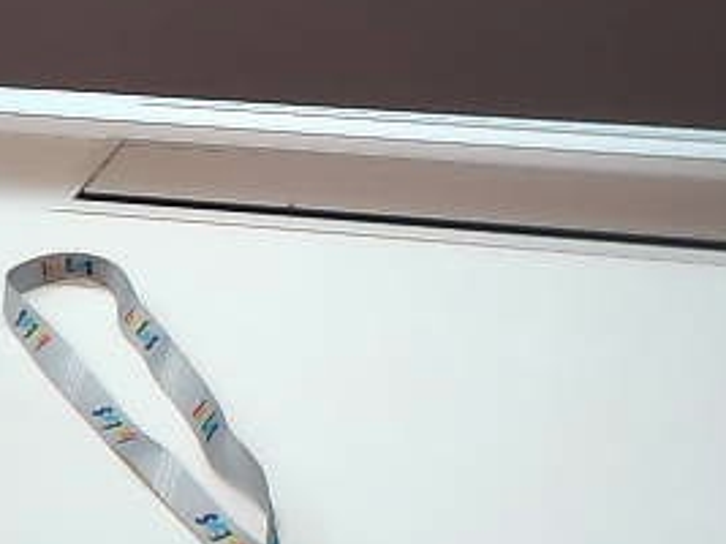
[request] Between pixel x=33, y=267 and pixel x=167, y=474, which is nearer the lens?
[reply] pixel x=167, y=474
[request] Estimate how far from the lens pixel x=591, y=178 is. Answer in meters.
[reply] 0.726
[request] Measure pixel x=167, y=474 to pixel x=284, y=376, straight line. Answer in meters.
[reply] 0.082
